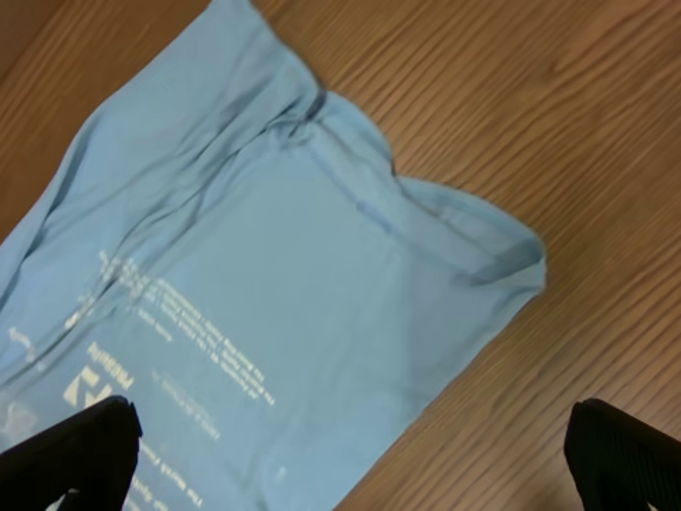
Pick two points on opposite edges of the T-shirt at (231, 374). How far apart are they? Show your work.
Actual size ~ 40.2 cm
Edges: (30, 211), (359, 478)
Apparent size = sqrt((359 - 30)**2 + (478 - 211)**2) = 424 px
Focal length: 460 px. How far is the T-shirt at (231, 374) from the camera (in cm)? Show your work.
Distance = focal length * actual size / apparent size = 460 * 40.2 / 424 = 43.6 cm
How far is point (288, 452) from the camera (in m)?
0.409
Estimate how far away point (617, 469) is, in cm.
7.8
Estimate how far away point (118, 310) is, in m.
0.436
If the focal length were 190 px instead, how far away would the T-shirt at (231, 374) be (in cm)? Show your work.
Distance = focal length * actual size / apparent size = 190 * 40.2 / 424 = 18.0 cm
